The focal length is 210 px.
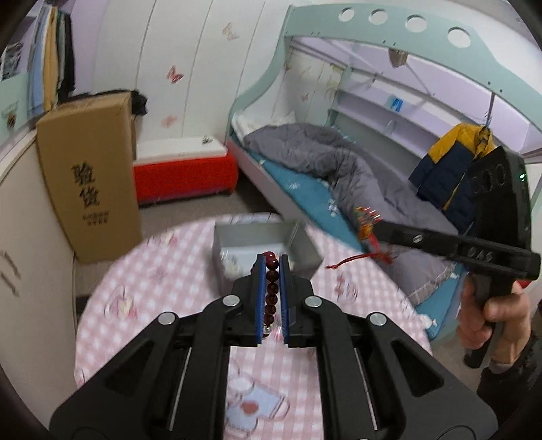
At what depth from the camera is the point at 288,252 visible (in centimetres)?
37.3

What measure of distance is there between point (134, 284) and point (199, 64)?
59.05 inches

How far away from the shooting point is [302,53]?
1477 millimetres

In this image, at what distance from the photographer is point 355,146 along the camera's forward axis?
153.6 centimetres

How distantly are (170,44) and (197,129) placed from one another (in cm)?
73.5

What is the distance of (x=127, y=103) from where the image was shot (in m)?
0.630

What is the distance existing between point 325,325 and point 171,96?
1606 millimetres

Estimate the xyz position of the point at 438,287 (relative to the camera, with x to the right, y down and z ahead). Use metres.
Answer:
(0.773, 0.366, 0.696)

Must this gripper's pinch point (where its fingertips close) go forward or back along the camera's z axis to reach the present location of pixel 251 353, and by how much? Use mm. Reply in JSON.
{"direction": "forward", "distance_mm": 89}

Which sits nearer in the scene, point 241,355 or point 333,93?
point 241,355

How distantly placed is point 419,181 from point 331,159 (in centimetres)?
74.3

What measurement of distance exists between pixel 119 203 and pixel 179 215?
564mm

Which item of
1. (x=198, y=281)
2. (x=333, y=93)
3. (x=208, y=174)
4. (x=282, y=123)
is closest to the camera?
(x=198, y=281)

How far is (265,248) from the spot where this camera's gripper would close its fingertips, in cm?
23.9

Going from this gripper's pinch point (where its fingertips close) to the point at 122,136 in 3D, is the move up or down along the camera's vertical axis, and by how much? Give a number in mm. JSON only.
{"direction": "up", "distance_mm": 325}

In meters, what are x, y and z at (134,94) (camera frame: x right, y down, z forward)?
(-0.782, -0.649, 0.863)

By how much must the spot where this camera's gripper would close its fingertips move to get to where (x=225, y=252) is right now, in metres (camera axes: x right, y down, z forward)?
(-0.078, 0.037, 0.206)

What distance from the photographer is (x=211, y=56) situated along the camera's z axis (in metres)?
1.167

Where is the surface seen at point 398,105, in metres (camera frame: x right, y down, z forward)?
(1.120, -0.923, 1.460)

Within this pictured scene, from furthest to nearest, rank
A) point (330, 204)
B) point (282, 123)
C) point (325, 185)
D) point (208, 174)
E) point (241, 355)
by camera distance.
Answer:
point (282, 123) > point (208, 174) > point (325, 185) > point (330, 204) > point (241, 355)

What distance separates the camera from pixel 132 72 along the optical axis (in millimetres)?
925

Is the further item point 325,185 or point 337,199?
point 325,185

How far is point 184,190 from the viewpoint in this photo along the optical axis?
1371 millimetres

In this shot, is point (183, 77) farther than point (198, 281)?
Yes

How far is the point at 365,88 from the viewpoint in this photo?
1735mm

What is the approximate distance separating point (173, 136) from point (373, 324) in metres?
1.687

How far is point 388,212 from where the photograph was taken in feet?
2.879
